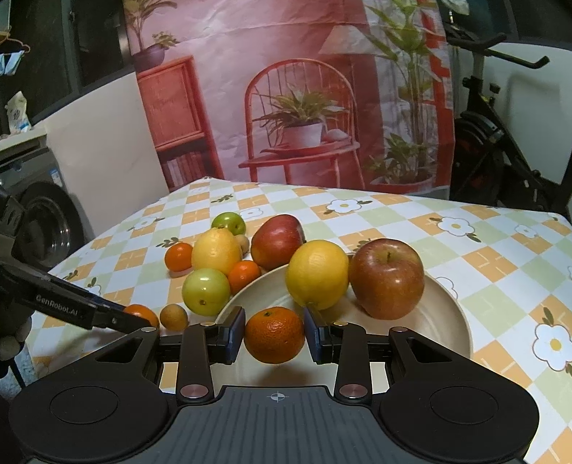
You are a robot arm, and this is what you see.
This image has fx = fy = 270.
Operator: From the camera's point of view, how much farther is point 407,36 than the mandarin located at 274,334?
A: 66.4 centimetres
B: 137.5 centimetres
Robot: A
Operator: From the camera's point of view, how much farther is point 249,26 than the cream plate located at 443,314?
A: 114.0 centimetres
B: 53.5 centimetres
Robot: B
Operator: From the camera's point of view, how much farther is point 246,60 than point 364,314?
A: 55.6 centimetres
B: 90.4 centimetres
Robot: A
